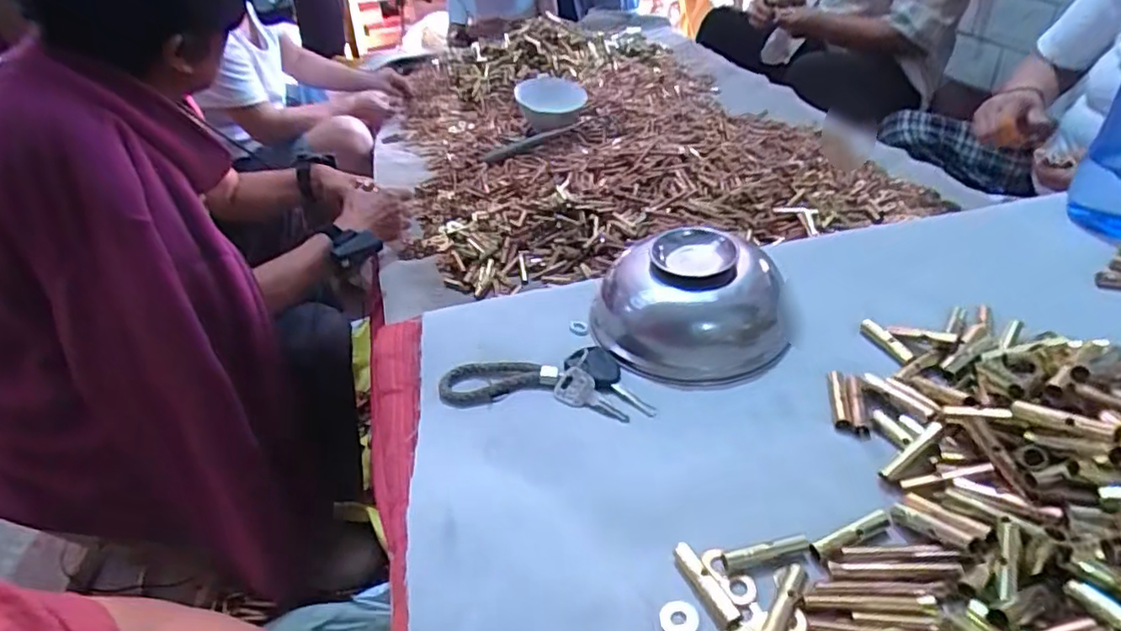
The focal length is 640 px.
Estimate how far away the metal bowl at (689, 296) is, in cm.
45.4
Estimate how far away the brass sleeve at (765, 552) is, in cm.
31.5
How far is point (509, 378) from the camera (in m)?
0.418
